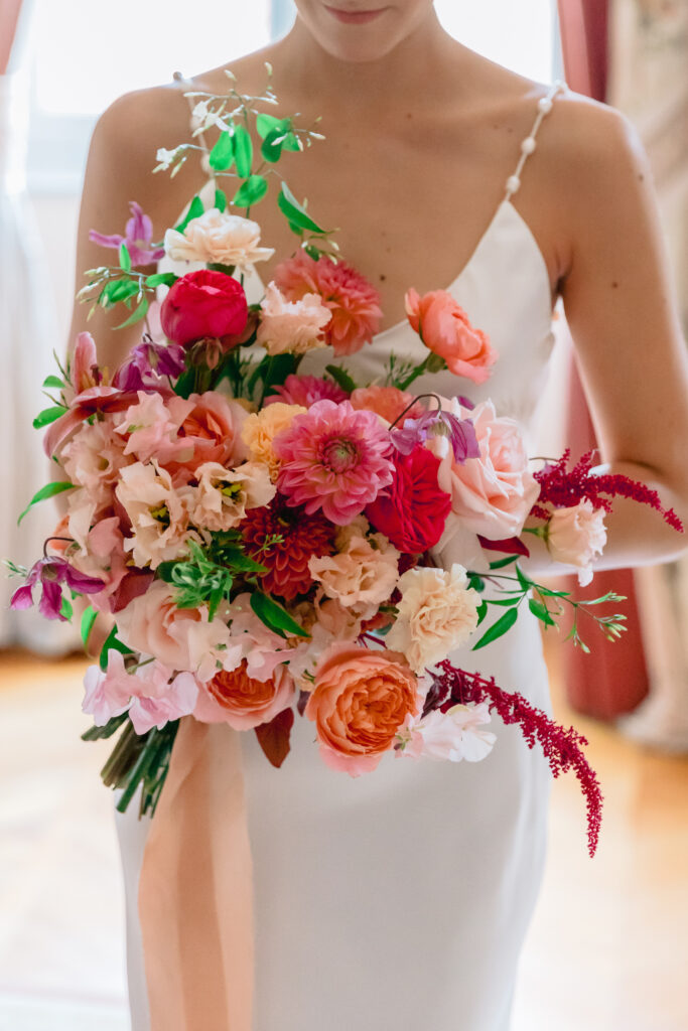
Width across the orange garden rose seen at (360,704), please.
7.8 cm
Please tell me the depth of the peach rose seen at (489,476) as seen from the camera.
101.5 cm
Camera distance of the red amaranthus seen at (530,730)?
101.3 cm
